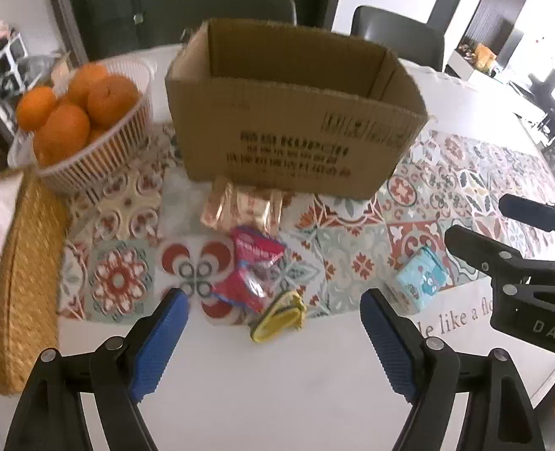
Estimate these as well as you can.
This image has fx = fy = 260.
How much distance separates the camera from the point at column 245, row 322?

24.4 centimeters.

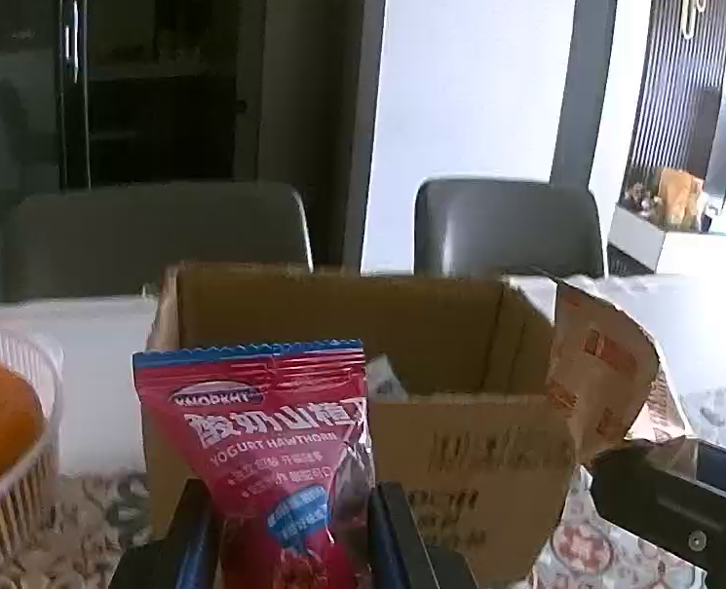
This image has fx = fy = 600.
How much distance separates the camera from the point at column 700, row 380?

62.7 centimeters.

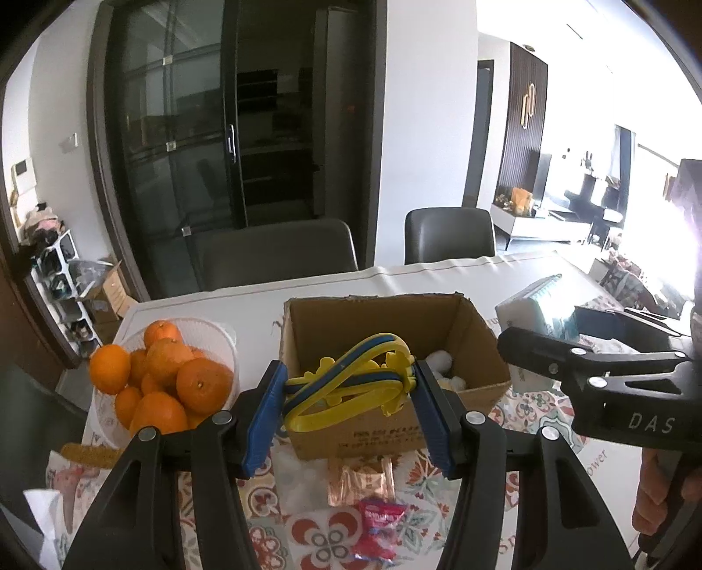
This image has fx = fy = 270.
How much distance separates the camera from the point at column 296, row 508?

24.5 centimeters.

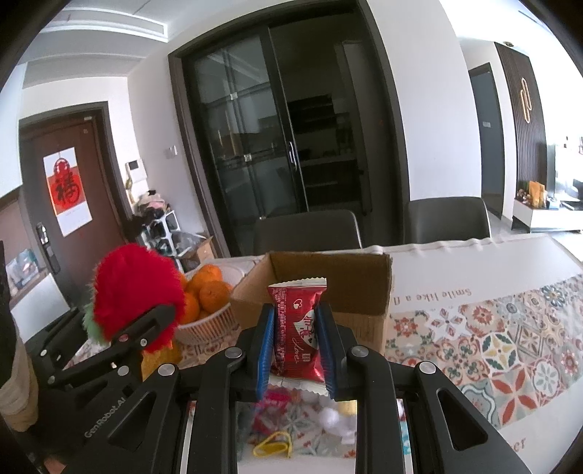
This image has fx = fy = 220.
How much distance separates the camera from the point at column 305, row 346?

10.4 centimeters.

